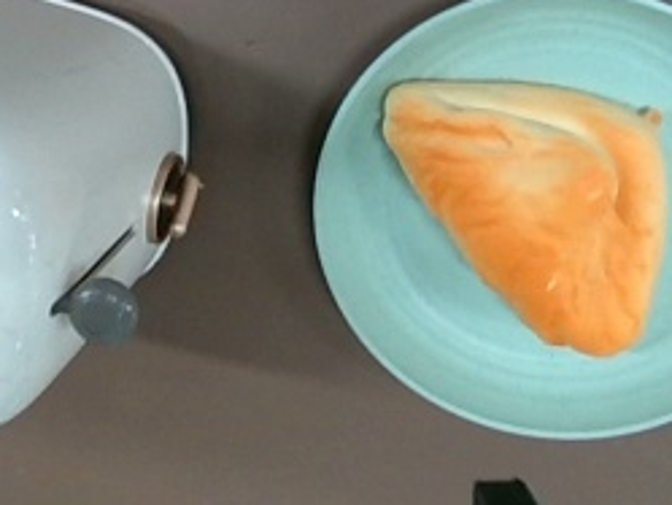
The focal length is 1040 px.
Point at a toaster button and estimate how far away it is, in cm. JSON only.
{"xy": [95, 311], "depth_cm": 34.4}
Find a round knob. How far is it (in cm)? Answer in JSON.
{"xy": [171, 198], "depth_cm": 43.8}
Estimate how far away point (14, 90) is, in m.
0.361
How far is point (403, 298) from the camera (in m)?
0.464
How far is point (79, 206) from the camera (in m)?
0.354
